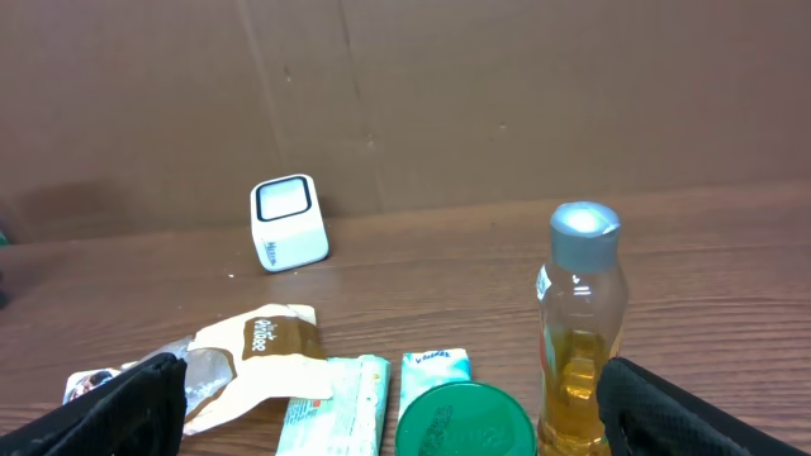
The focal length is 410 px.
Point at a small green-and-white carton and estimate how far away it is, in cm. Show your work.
Position in the image: (436, 367)
Edges: (401, 387), (465, 352)
Apparent size = sqrt((465 - 401)**2 + (387 - 352)**2) = 73 px
Physical size ~ 5.5 cm
Distance from the camera = focal length * physical size / apparent size = 410 * 5.5 / 73 = 30.9 cm
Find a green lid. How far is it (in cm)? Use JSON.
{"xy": [461, 418], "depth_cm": 19.7}
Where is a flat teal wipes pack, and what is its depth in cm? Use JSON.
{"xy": [332, 405], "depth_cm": 28.8}
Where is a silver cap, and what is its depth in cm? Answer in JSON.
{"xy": [586, 240], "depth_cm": 18.9}
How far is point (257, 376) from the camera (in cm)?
29.0
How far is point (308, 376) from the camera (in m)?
0.297
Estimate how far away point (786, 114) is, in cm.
49.4
